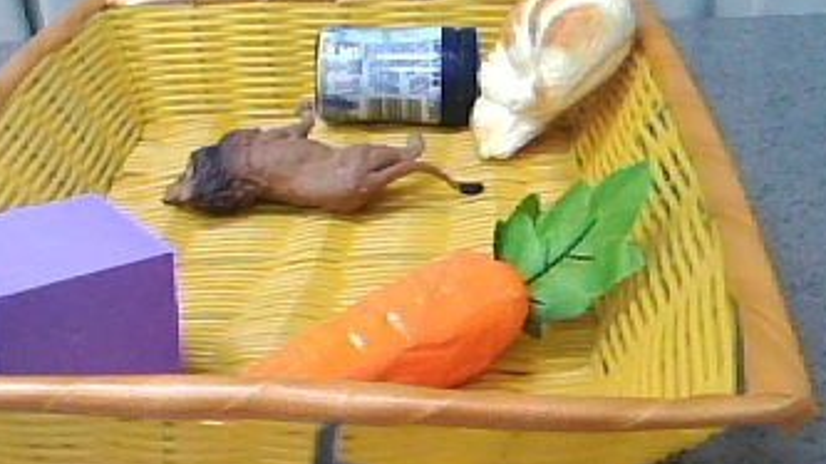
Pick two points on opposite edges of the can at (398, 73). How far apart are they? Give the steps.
Real size ≈ 4.6 cm
Endpoints: (398, 28), (398, 122)
Size in the image = 122 - 28 = 94 px
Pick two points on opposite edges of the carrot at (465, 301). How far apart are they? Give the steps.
Real size ≈ 3.5 cm
Endpoints: (439, 258), (497, 354)
Size in the image = sqrt((497 - 439)^2 + (354 - 258)^2) = 112 px
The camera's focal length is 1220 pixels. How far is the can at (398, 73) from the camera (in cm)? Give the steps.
Distance from the camera = focal length * real size / size in the image = 1220 * 4.6 / 94 = 59.7 cm
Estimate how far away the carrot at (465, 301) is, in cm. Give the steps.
Distance from the camera = focal length * real size / size in the image = 1220 * 3.5 / 112 = 38.1 cm
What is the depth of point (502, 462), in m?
0.307
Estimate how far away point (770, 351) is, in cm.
30.1
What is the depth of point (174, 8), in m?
0.626
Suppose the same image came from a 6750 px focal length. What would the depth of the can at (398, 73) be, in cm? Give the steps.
Distance from the camera = focal length * real size / size in the image = 6750 * 4.6 / 94 = 330.3 cm
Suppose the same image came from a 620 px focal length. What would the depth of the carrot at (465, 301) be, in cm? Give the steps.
Distance from the camera = focal length * real size / size in the image = 620 * 3.5 / 112 = 19.4 cm
